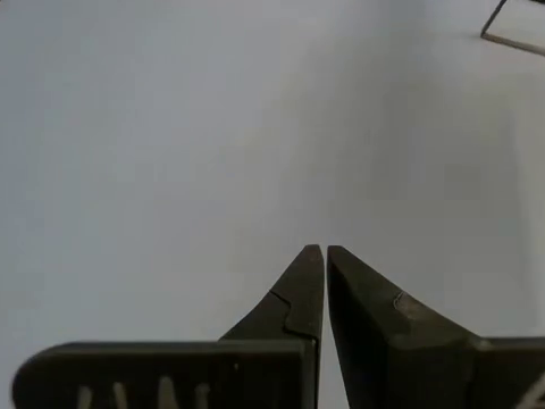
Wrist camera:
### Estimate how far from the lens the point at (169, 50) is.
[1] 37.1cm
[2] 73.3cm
[1]

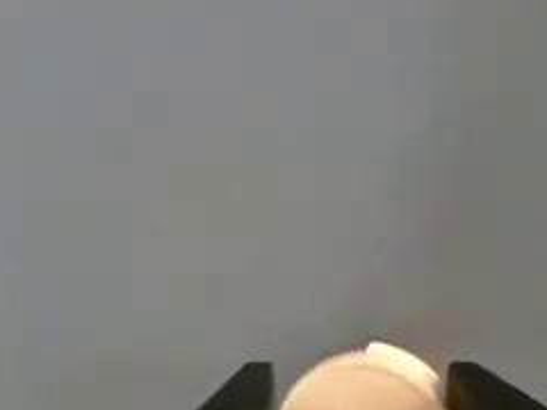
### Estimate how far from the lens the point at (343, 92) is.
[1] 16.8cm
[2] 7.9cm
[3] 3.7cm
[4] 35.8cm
[1]

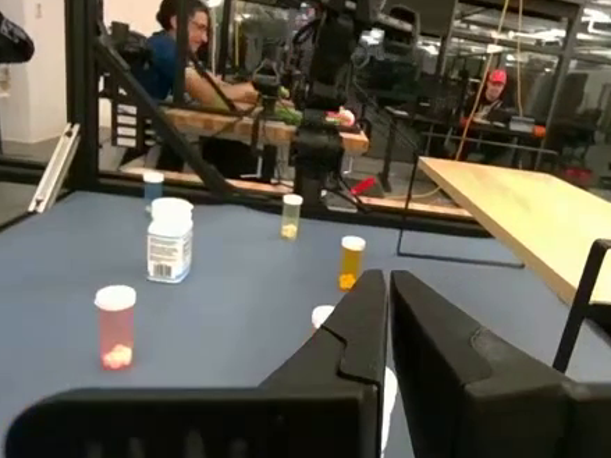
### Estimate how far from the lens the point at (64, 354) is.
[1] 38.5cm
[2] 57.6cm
[1]

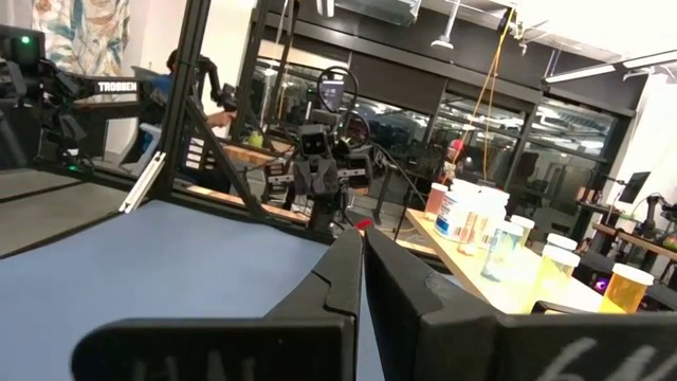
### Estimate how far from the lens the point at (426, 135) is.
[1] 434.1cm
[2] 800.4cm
[1]

